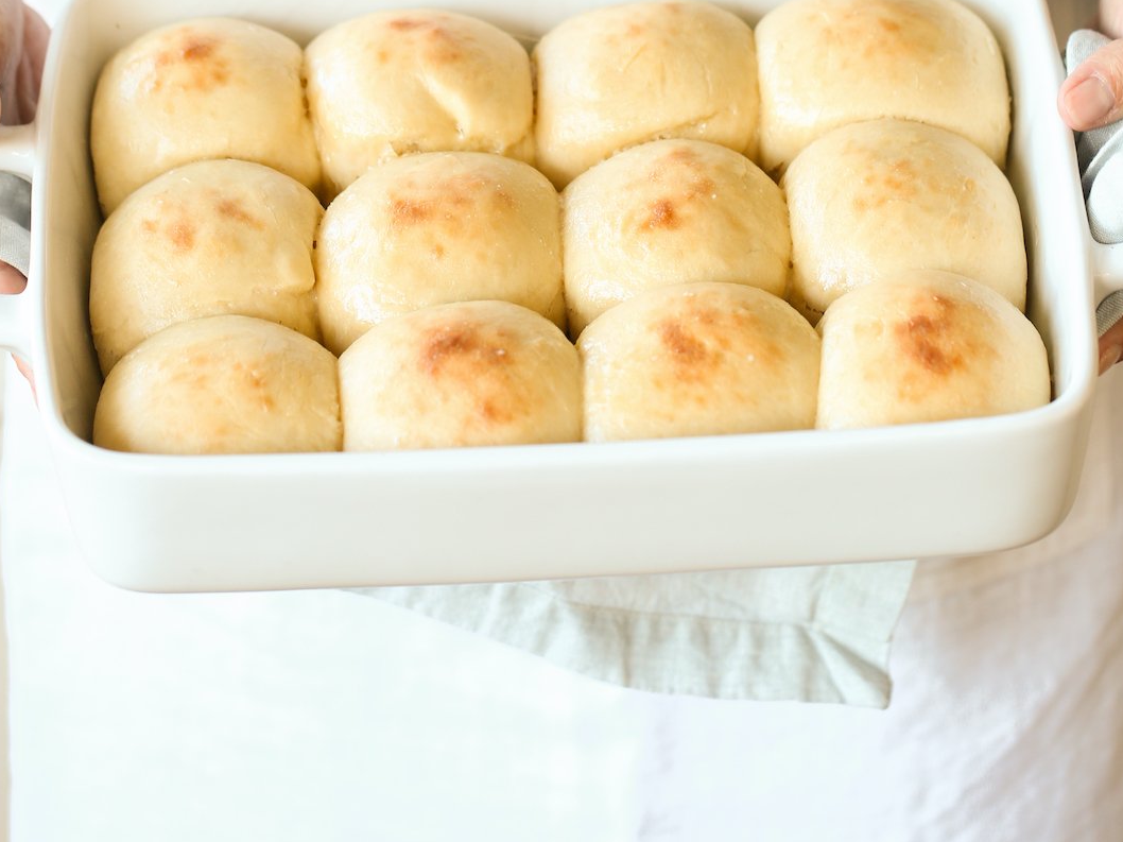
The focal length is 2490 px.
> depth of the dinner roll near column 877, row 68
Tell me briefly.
Estimated at 76 cm.
